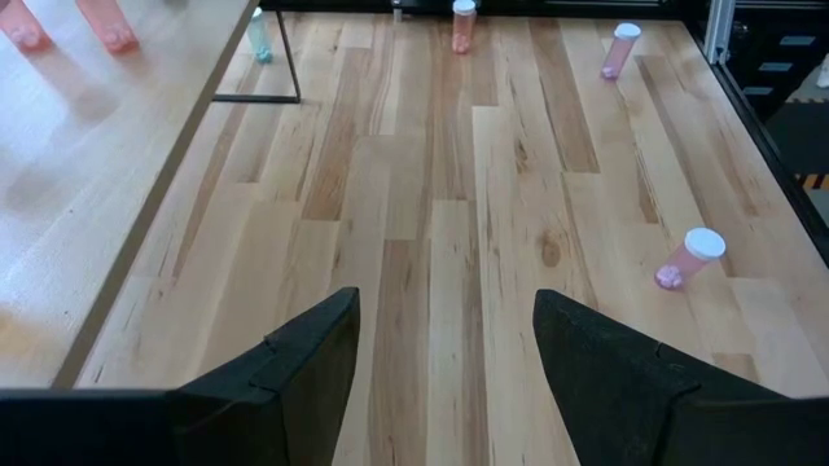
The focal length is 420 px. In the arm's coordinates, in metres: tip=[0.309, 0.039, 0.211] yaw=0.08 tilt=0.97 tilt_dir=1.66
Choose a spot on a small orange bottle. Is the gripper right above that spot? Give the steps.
Small orange bottle: pixel (21, 26)
Where the gripper would land: (436, 451)
Offset right in the picture ≈ -0.295 m
Offset up in the picture ≈ 0.247 m
Picture right, in the arm's axes = (cos(yaw), sin(yaw)) = (cos(0.08), sin(0.08)) = (0.997, 0.080)
Picture up, in the arm's axes = (-sin(yaw), cos(yaw)) = (-0.080, 0.997)
Move = offset right × picture right + offset up × picture up = -0.295 × (0.997, 0.080) + 0.247 × (-0.080, 0.997) = (-0.314, 0.223) m
New position = tip + move = (0.309, 0.039) + (-0.314, 0.223) = (-0.005, 0.262) m
Length of the move = √((-0.314)² + 0.223²) = 0.385 m
Lined up (within 0.02 m)? 0.385 ≥ 0.02, so no
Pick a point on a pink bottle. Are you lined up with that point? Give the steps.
Pink bottle: pixel (701, 250)
Where the gripper would land: (436, 451)
Offset right in the picture ≈ 0.201 m
Offset up in the picture ≈ 0.126 m
Picture right, in the arm's axes = (cos(yaw), sin(yaw)) = (cos(0.08), sin(0.08)) = (0.997, 0.080)
Picture up, in the arm's axes = (-sin(yaw), cos(yaw)) = (-0.080, 0.997)
Move = offset right × picture right + offset up × picture up = 0.201 × (0.997, 0.080) + 0.126 × (-0.080, 0.997) = (0.190, 0.142) m
New position = tip + move = (0.309, 0.039) + (0.190, 0.142) = (0.499, 0.181) m
Length of the move = √(0.190² + 0.142²) = 0.237 m
Lined up (within 0.02 m)? 0.237 ≥ 0.02, so no
